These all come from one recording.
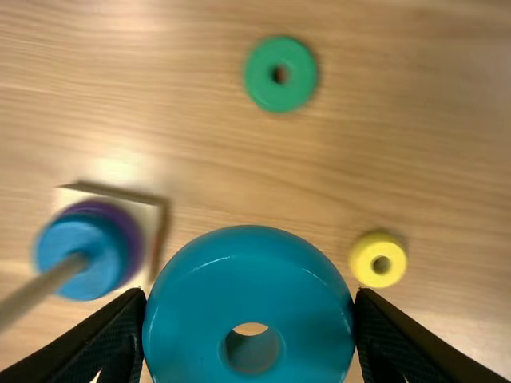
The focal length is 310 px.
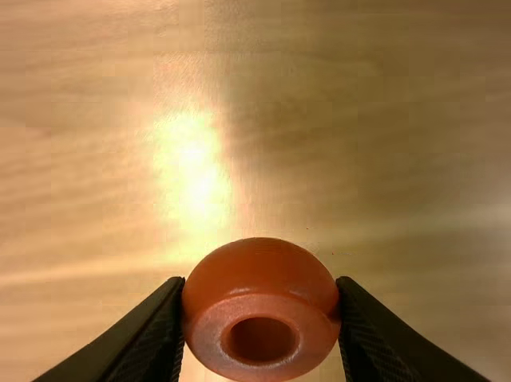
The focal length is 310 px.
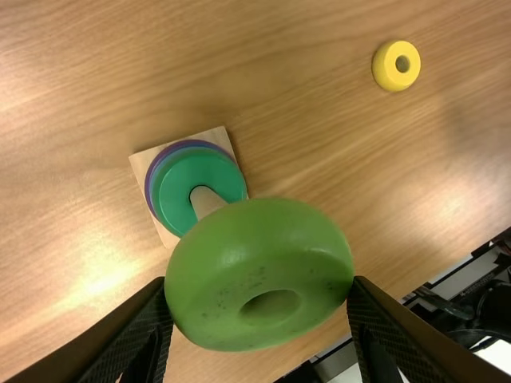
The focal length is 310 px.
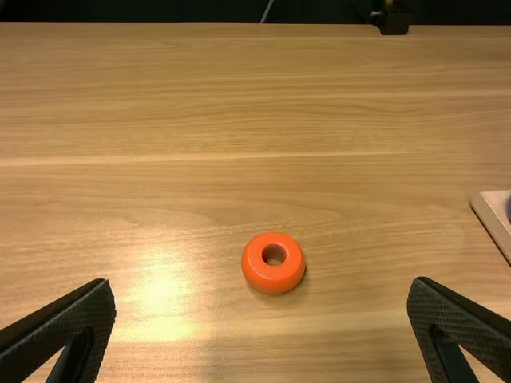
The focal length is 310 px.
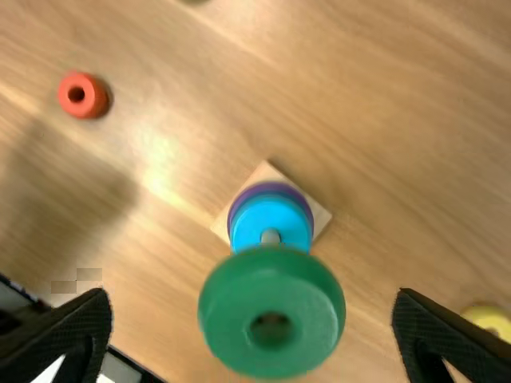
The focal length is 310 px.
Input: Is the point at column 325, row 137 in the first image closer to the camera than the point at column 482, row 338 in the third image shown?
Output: yes
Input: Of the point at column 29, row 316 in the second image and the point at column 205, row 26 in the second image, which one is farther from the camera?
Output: the point at column 29, row 316 in the second image
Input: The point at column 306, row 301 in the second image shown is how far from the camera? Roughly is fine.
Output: approximately 3 inches
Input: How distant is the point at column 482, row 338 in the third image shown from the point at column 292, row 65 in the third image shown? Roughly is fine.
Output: approximately 16 inches
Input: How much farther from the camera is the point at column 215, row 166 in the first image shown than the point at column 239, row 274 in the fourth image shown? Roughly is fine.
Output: 2 inches
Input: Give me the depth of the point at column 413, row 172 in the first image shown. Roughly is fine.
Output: approximately 11 inches
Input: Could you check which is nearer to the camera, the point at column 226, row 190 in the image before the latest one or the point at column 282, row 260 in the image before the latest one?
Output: the point at column 282, row 260 in the image before the latest one
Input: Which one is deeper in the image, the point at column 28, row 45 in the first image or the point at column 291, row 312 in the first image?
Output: the point at column 28, row 45 in the first image
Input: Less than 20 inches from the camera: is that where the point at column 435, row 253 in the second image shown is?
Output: yes
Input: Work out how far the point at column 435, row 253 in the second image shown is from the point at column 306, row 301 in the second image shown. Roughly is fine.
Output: approximately 6 inches
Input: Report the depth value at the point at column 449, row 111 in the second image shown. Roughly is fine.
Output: approximately 6 inches
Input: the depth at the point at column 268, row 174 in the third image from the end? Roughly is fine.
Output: approximately 12 inches
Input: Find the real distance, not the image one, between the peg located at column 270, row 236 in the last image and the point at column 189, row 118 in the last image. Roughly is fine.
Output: approximately 6 inches
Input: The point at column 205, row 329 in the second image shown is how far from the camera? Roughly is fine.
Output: approximately 3 inches
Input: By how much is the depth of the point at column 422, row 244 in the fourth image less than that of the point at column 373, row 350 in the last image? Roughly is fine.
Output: 3 inches
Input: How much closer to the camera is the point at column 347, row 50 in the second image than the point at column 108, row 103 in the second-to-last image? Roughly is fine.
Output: 9 inches
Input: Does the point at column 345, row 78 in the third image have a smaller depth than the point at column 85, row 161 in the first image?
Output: no
